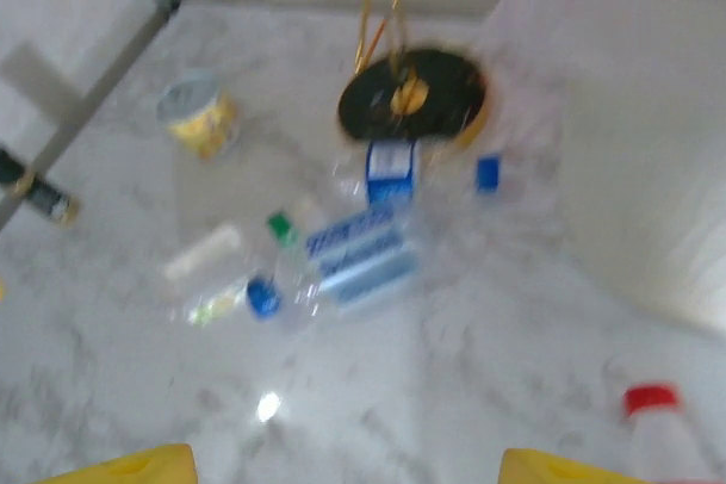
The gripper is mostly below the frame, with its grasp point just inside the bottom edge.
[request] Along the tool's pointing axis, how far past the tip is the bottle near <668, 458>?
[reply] For the fingertips to be even with the bottle near <668, 458>, the arm must advance 140 millimeters.
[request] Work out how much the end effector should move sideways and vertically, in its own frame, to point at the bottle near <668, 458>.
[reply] To center the bottle near <668, 458> on the tool axis, the gripper moves 188 millimeters to the right and 133 millimeters down.
